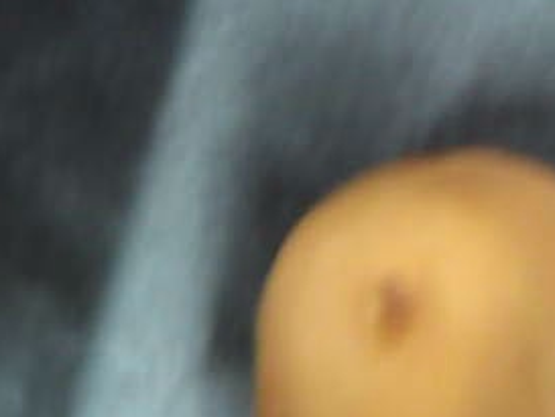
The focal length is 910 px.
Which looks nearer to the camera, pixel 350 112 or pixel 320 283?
pixel 320 283

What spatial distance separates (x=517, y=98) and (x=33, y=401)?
0.319ft

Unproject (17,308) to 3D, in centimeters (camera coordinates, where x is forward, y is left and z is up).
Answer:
(16.5, 4.4, -1.7)

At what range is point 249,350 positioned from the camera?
157 millimetres

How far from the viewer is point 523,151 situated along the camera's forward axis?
147 millimetres

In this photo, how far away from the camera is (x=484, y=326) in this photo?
0.327ft

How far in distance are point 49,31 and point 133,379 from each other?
59mm

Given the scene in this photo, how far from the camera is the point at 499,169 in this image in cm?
11.5

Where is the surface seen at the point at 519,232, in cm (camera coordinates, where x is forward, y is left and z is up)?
(10.5, -2.8, -0.3)

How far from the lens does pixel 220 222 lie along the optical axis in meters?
0.158

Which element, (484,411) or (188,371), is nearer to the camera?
(484,411)

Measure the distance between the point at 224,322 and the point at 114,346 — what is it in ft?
0.064

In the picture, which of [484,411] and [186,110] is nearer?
[484,411]

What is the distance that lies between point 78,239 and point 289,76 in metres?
0.045

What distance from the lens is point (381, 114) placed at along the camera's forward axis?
15.2 centimetres

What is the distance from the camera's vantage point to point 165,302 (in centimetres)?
16.0

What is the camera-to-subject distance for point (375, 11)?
15.1cm

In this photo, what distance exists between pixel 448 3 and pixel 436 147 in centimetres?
2.3

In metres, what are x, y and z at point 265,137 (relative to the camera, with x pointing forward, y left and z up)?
(0.156, 0.002, 0.012)

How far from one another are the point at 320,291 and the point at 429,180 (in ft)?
0.065

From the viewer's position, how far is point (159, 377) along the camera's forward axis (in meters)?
0.161
